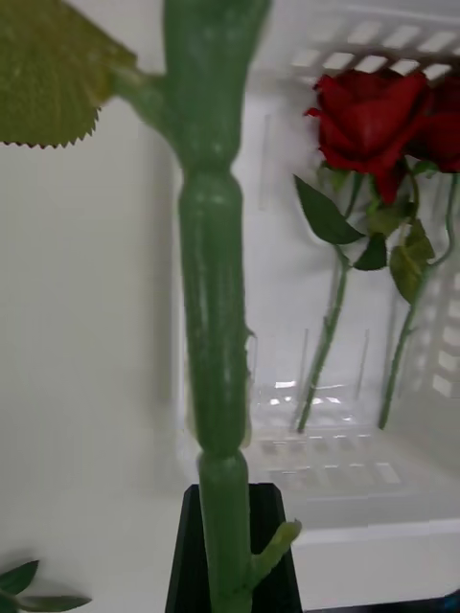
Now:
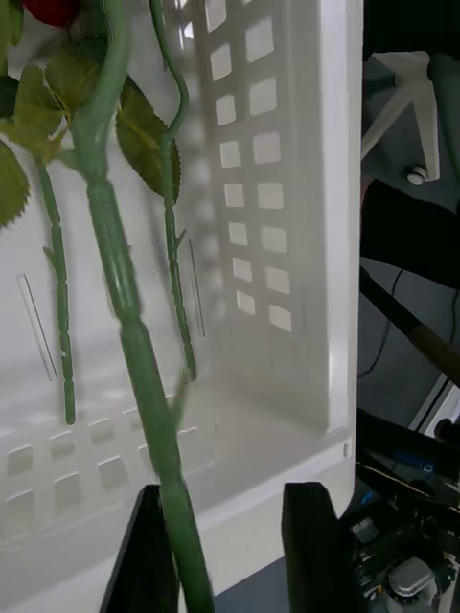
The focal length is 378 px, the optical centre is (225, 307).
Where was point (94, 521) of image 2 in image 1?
[330, 501]
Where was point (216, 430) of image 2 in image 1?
[404, 470]
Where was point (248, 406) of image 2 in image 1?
[428, 461]
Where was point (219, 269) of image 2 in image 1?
[426, 355]
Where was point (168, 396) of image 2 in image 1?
[361, 434]
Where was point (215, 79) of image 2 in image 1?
out of view
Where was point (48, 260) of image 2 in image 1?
[324, 325]
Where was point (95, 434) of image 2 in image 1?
[316, 445]
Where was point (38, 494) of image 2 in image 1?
[289, 472]
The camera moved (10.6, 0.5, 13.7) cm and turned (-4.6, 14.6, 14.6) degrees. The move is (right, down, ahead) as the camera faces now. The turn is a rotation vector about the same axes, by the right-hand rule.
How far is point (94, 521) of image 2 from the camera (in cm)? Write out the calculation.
In image 1: (330, 501)
Lens distortion: small
Without the rotation = (330, 501) rotated by (4.6, -14.6, -14.6) degrees = (268, 438)
Parallax in x = 268 − 94 = 174 px
Pixels from centre = 268 − 225 = 43 px
Depth = (focal length × move right − pixels from centre × move ahead) / parallax = (378 × 10.6 − 43 × 13.7) / 174 = (4006.8 − 589.1) / 174 = 3417.7 / 174 = 19.6 cm
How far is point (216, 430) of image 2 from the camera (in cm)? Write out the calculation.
In image 1: (404, 470)
Lens distortion: small
Without the rotation = (404, 470) rotated by (4.6, -14.6, -14.6) degrees = (321, 390)
Parallax in x = 321 − 216 = 105 px
Pixels from centre = 321 − 225 = 96 px
Depth = (focal length × move right − pixels from centre × move ahead) / parallax = (378 × 10.6 − 96 × 13.7) / 105 = (4006.8 − 1315.2) / 105 = 2691.6 / 105 = 25.6 cm
